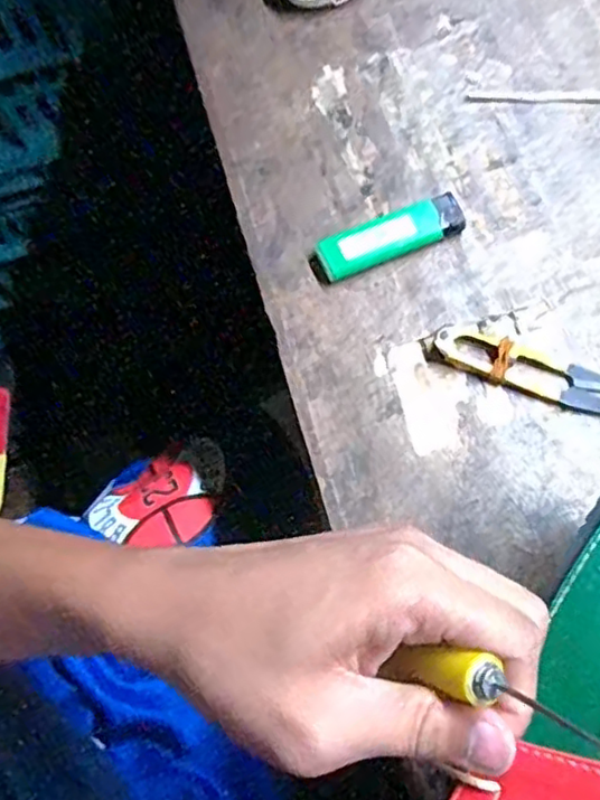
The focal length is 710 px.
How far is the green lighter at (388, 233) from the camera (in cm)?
38.5
